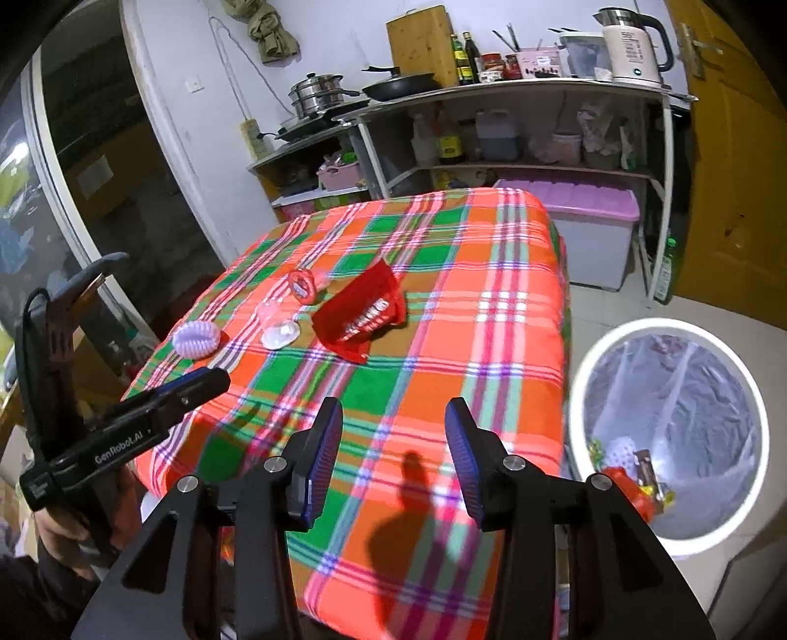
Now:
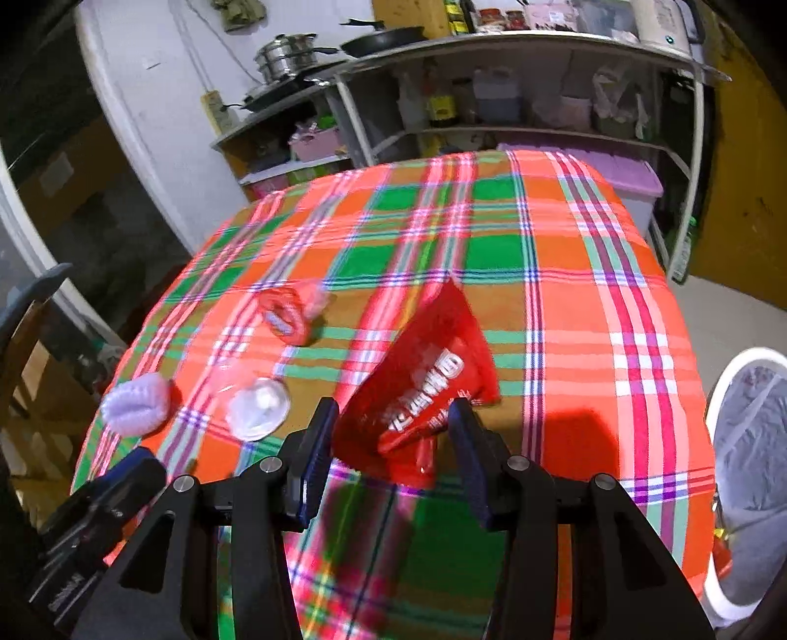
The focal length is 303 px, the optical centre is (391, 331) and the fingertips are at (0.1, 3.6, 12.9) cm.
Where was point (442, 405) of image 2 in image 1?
[373, 321]
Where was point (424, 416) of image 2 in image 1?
[364, 326]
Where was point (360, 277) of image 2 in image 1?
[351, 270]
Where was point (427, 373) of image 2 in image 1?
[369, 309]
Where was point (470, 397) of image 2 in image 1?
[389, 319]
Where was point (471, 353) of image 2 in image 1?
[394, 299]
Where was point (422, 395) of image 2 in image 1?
[365, 318]
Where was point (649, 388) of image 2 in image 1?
[500, 318]
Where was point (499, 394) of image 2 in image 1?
[406, 320]
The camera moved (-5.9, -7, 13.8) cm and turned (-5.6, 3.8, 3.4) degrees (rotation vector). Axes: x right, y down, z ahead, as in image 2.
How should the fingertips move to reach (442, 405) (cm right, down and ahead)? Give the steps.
Match in image 1: (373, 321)
Lens distortion: small
Without the rotation = (373, 321) rotated by (5.6, -3.8, -3.4) degrees = (351, 293)
Parallax in y = 293 - 405 = -112 px
Pixels from centre = 293 - 331 = -38 px
Depth = (focal length * move down - pixels from centre * move ahead) / parallax = (303 * (-7) - (-38) * 13.8) / (-112) = (-2121 - (-524.4)) / (-112) = -1596.6 / (-112) = 14.3 cm
Right of the camera = (x - centre x) * depth / focal length = (442 - 391) * 14.3 / 303 = 2.4 cm
Down from the camera = (y - centre y) * depth / focal length = (405 - 331) * 14.3 / 303 = 3.5 cm
Offset = (right, down, depth) - fingertips = (2.4, 3.5, 14.3) - (0.1, 3.6, 12.9) = (2.3, -0.1, 1.4) cm
Between the fingers? maybe
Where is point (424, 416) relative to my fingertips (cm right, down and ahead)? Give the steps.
Match in image 1: (364, 326)
Lens distortion: small
Without the rotation = (364, 326) rotated by (5.6, -3.8, -3.4) degrees = (342, 298)
Parallax in y = 298 - 416 = -118 px
Pixels from centre = 298 - 331 = -33 px
Depth = (focal length * move down - pixels from centre * move ahead) / parallax = (303 * (-7) - (-33) * 13.8) / (-118) = (-2121 - (-455.4)) / (-118) = -1665.6 / (-118) = 14.1 cm
Right of the camera: about 1.6 cm
Down from the camera: about 4.1 cm
Offset = (right, down, depth) - fingertips = (1.6, 4.1, 14.1) - (0.1, 3.6, 12.9) = (1.5, 0.5, 1.2) cm
Between the fingers? maybe
